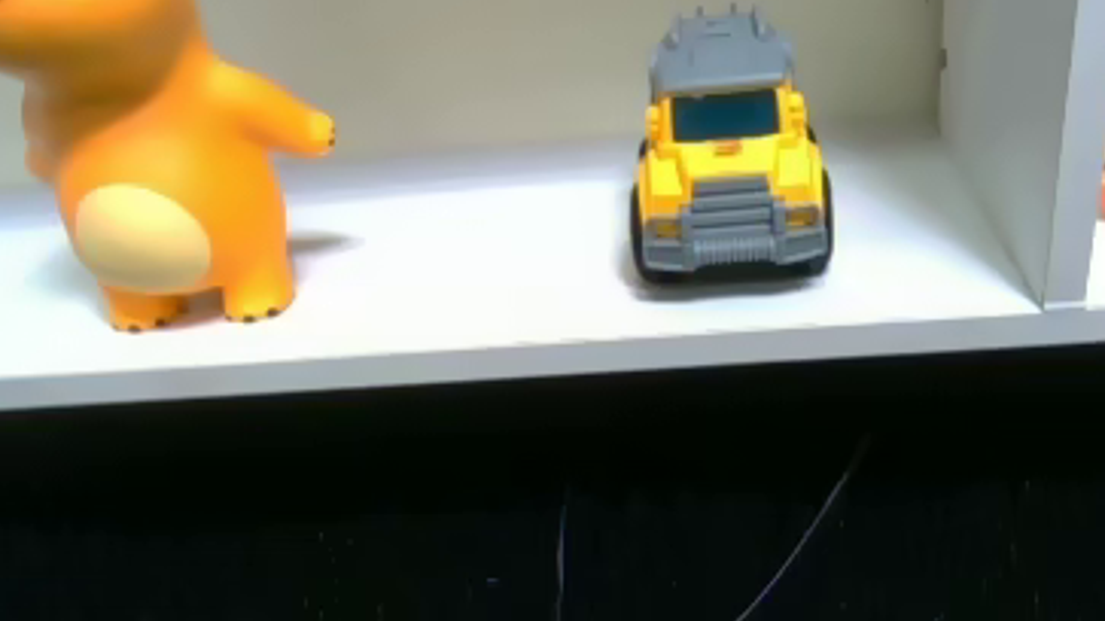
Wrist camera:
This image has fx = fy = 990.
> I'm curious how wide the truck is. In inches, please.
2.1
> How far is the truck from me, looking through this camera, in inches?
11.2
